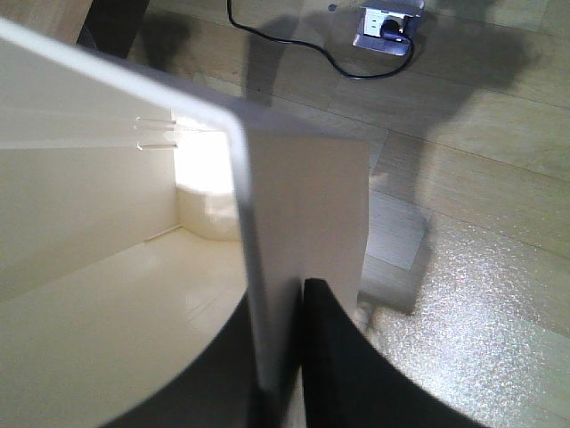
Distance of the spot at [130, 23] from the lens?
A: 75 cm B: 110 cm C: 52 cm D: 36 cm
B: 110 cm
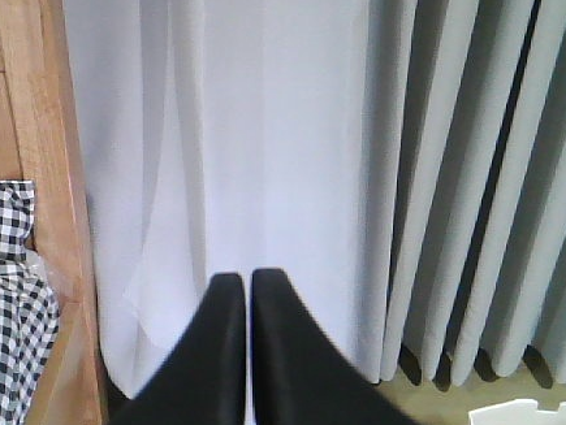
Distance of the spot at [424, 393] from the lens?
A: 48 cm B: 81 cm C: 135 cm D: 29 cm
C: 135 cm
